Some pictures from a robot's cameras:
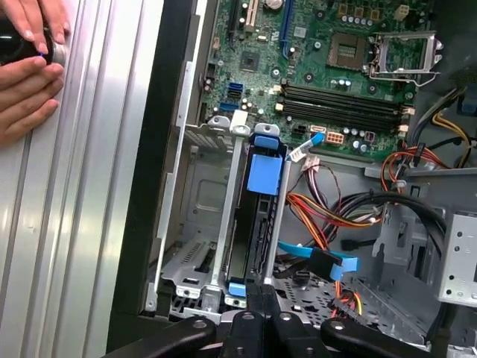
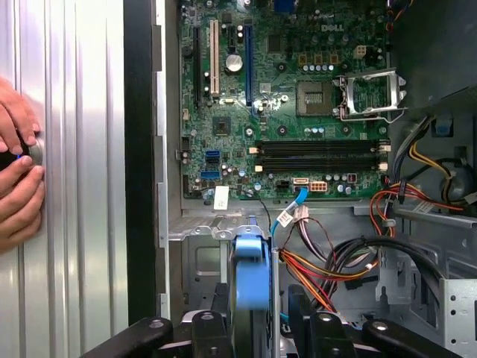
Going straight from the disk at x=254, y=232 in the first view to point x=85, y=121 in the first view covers 28.3 centimetres.
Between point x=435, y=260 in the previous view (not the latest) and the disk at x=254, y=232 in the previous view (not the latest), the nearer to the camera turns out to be the disk at x=254, y=232 in the previous view (not the latest).
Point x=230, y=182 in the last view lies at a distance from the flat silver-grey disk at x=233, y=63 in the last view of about 13.9 centimetres.
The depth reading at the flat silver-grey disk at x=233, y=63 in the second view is 34.3 centimetres.
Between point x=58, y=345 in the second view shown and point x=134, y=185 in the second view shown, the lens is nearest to point x=134, y=185 in the second view shown.
